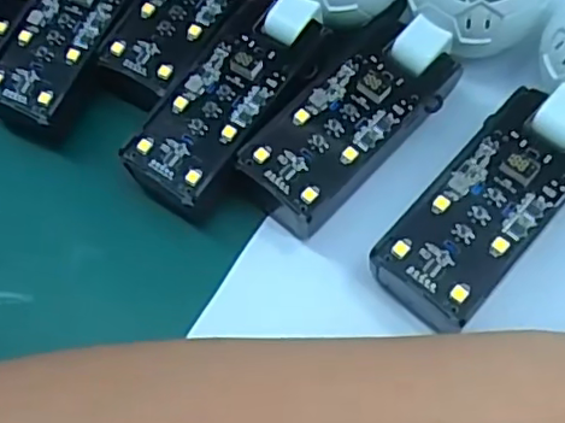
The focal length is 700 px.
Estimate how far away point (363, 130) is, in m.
0.301
